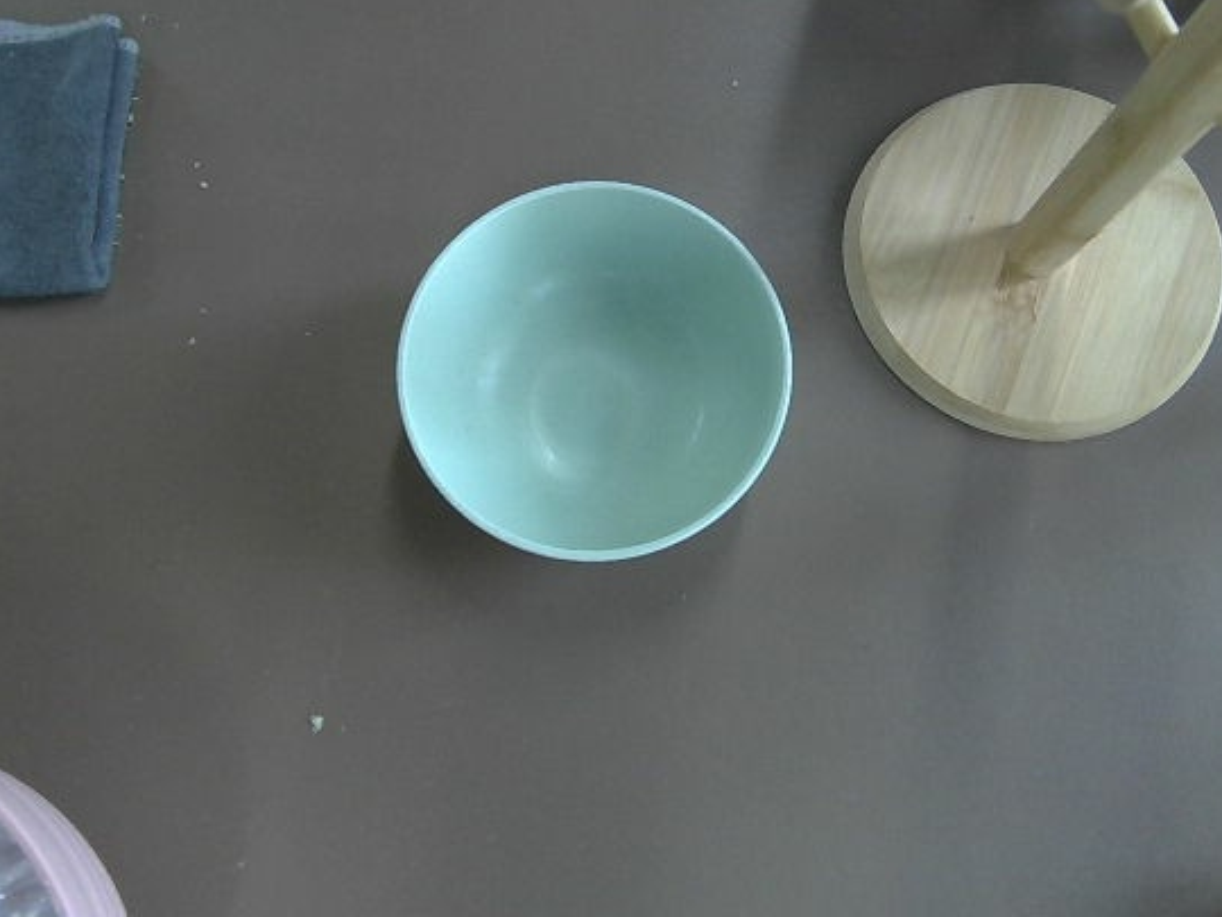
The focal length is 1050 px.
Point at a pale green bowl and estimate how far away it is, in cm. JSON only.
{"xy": [598, 349], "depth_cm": 40.6}
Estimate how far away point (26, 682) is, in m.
0.382
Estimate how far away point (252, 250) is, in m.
0.429
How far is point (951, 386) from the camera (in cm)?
40.0
